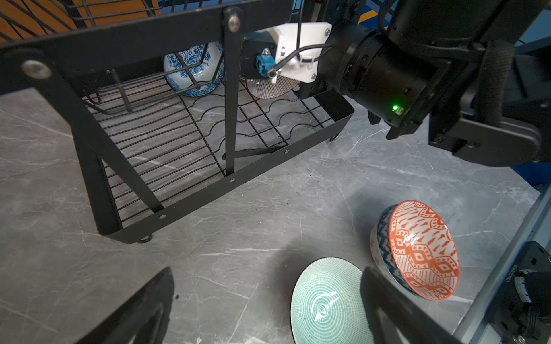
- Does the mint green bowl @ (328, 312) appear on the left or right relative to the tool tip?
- For the mint green bowl @ (328, 312), it's right.
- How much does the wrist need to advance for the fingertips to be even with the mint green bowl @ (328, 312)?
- That'd be 8.5 cm.
